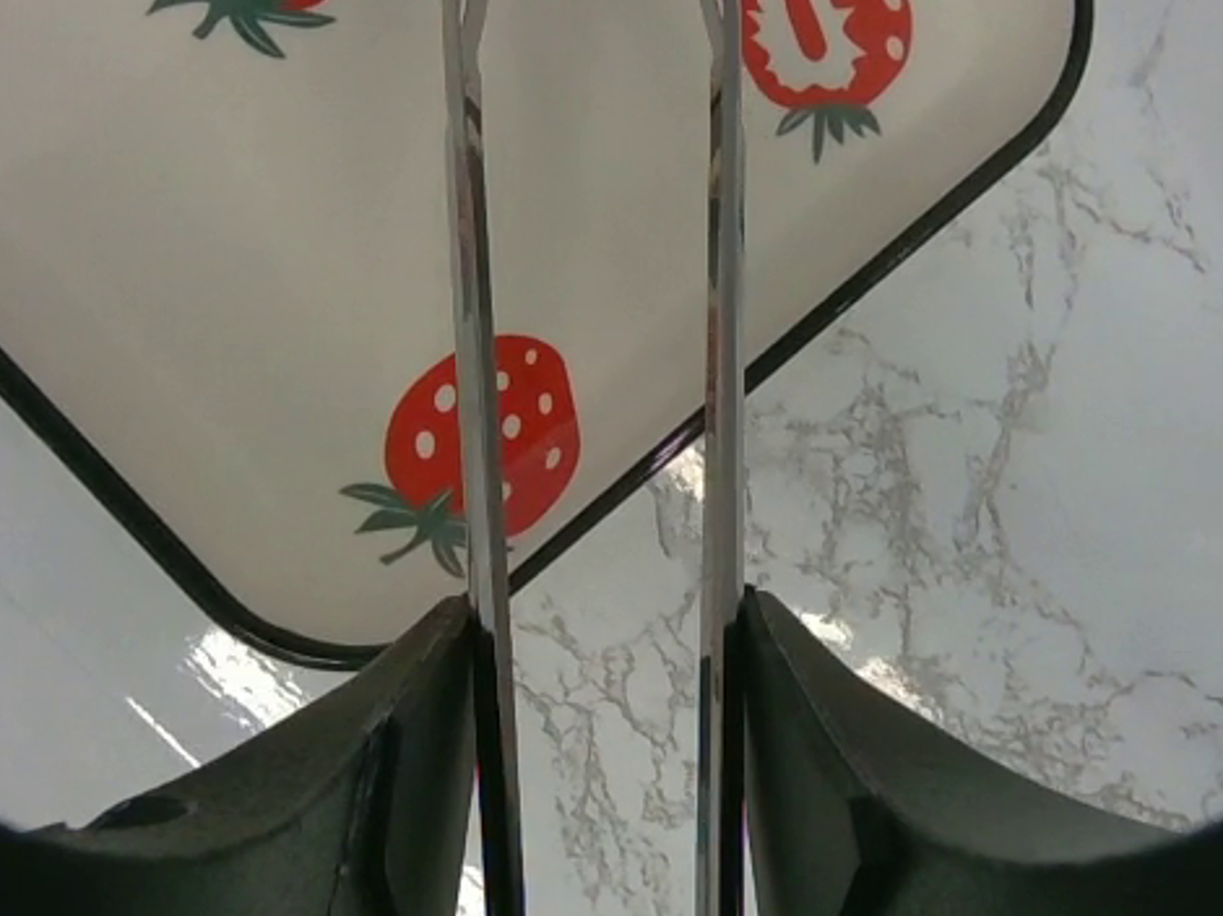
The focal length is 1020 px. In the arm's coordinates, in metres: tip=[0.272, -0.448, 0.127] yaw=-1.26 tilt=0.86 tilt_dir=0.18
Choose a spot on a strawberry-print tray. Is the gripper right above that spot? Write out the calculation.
Strawberry-print tray: at (118, 105)
Where the gripper would land: (549, 559)
Gap right in the image: about -0.097 m
Gap up in the image: about 0.105 m
Image right, in the arm's axes = (cos(yaw), sin(yaw)) = (cos(-1.26), sin(-1.26)) = (0.306, -0.952)
Image up, in the arm's axes = (-sin(yaw), cos(yaw)) = (0.952, 0.306)
Move = gap right * image right + gap up * image up = -0.097 * (0.306, -0.952) + 0.105 * (0.952, 0.306) = (0.070, 0.124) m
Goal = tip + move = (0.272, -0.448) + (0.070, 0.124) = (0.342, -0.324) m
Distance to move = sqrt(0.070^2 + 0.124^2) = 0.142 m
Lined up (within 0.02 m)? 0.142 >= 0.02, so no
